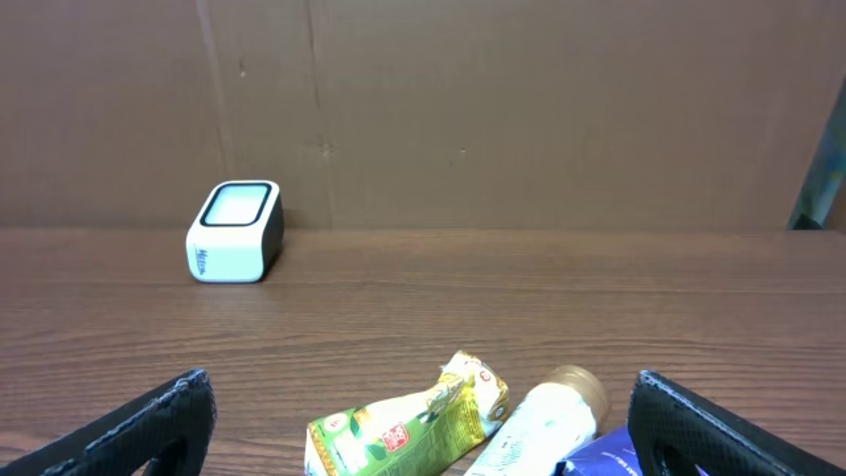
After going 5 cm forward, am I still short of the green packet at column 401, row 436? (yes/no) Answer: Yes
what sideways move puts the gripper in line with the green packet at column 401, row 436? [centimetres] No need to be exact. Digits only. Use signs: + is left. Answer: 1
